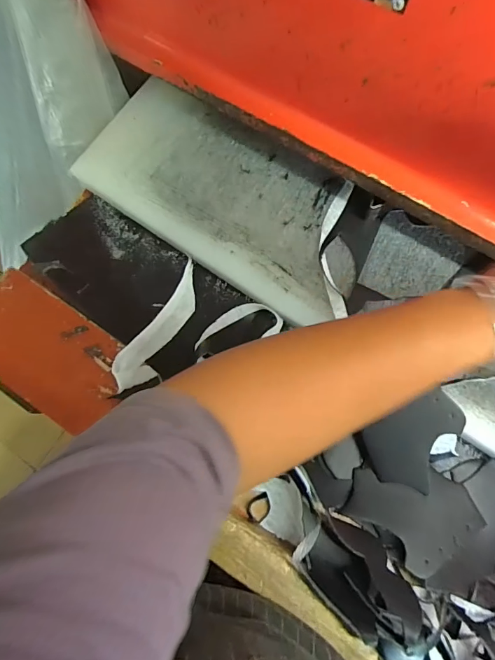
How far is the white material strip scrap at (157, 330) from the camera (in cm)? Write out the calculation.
Edge pixels: (190, 259), (118, 393)
Physical size ~ 18.1 cm
Size in pixels = sqrt((190 - 118)**2 + (393 - 259)**2) = 152 px
Focal length ~ 390 px
Depth = focal length * physical size / size in pixels = 390 * 18.1 / 152 = 46.4 cm
